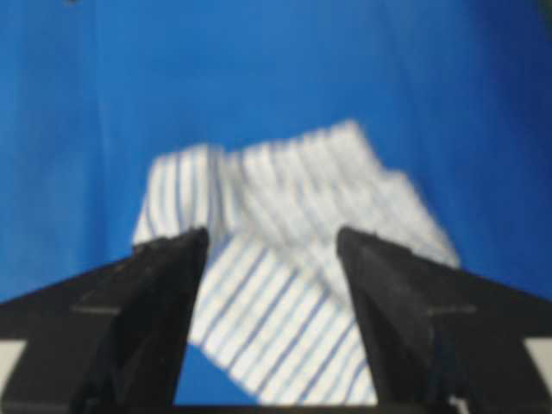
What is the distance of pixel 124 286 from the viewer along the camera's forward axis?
0.334 ft

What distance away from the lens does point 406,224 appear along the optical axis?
444 millimetres

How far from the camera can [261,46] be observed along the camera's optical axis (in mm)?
513

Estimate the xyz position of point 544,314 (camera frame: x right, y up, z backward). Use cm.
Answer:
(4.1, -1.5, -8.5)

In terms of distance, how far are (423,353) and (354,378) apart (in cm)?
31.0

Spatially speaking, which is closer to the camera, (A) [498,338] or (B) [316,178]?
(A) [498,338]

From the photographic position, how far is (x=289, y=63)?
1.661 ft

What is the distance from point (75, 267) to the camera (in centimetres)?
44.2

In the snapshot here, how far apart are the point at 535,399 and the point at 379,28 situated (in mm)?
492

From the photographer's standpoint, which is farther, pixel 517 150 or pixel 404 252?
pixel 517 150

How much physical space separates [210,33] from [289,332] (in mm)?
286

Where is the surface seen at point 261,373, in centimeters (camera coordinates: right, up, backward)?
(-0.8, -11.3, -40.1)

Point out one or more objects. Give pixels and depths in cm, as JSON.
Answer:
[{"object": "towel", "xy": [292, 285], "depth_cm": 41.1}]

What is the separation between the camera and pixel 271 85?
1.636 ft

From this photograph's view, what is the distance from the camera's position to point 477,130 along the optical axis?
0.481 m

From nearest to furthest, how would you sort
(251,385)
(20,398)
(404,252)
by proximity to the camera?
(20,398), (404,252), (251,385)

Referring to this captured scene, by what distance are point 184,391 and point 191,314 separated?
0.958 ft

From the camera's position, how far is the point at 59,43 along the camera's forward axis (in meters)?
0.514
